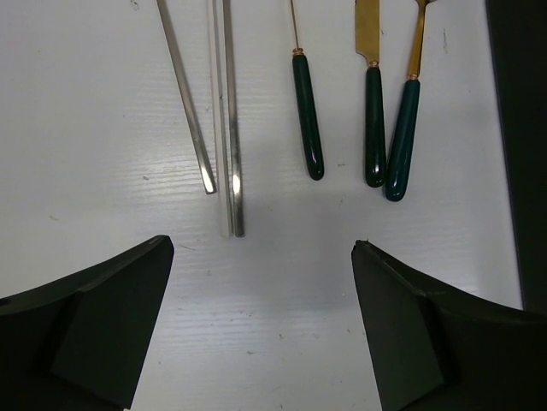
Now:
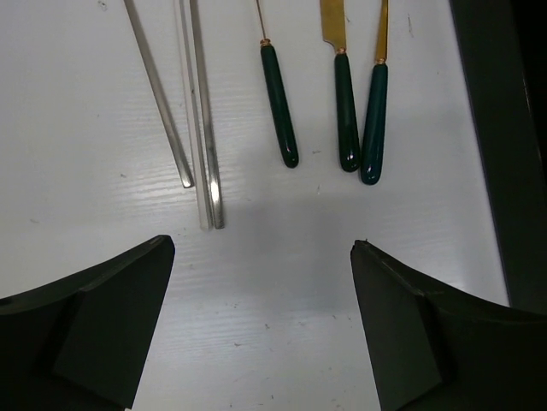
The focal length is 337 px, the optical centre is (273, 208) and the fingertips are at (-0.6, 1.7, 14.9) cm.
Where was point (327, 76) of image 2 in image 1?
[358, 88]
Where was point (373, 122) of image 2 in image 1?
[402, 137]
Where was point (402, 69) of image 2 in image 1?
[435, 83]
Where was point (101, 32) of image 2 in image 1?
[130, 32]
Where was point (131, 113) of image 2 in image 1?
[156, 115]
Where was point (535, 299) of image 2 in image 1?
out of view
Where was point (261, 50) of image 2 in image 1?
[293, 59]
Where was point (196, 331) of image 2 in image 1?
[210, 337]
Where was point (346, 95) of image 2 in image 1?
[376, 110]
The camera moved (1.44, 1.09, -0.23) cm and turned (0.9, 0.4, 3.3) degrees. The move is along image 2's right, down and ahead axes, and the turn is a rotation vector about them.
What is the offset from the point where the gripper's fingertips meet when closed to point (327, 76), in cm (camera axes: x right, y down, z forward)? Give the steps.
In image 1: (358, 88)
Lens distortion: small
Corrected for the turn = (358, 88) rotated by (-0.9, -0.4, -3.3) degrees = (348, 90)
Parallax in x = 348 - 327 = 21 px
Pixels from centre = 348 - 273 = 75 px
Depth = (focal length × move right - pixels from centre × move ahead) / parallax = (337 × 1.44 - 75 × (-0.23)) / 21 = (485.28 - (-17.25)) / 21 = 502.53 / 21 = 23.9 cm
Right of the camera = (x - centre x) × depth / focal length = (327 - 273) × 23.9 / 337 = 3.8 cm
Down from the camera = (y - centre y) × depth / focal length = (76 - 208) × 23.9 / 337 = -9.4 cm
Offset = (right, down, depth) - fingertips = (3.8, -9.4, 23.9) - (-0.6, 1.7, 14.9) = (4.4, -11.1, 9.0) cm
Is that point where the fingertips would close? no
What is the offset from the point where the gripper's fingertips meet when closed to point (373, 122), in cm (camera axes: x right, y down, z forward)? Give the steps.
In image 1: (402, 137)
Lens distortion: small
Corrected for the turn = (402, 137) rotated by (-0.9, -0.4, -3.3) degrees = (395, 135)
Parallax in x = 395 - 373 = 22 px
Pixels from centre = 395 - 273 = 122 px
Depth = (focal length × move right - pixels from centre × move ahead) / parallax = (337 × 1.44 - 122 × (-0.23)) / 22 = (485.28 - (-28.06)) / 22 = 513.34 / 22 = 23.3 cm
Right of the camera = (x - centre x) × depth / focal length = (373 - 273) × 23.3 / 337 = 6.9 cm
Down from the camera = (y - centre y) × depth / focal length = (122 - 208) × 23.3 / 337 = -5.9 cm
Offset = (right, down, depth) - fingertips = (6.9, -5.9, 23.3) - (-0.6, 1.7, 14.9) = (7.5, -7.6, 8.4) cm
Is that point where the fingertips would close? no
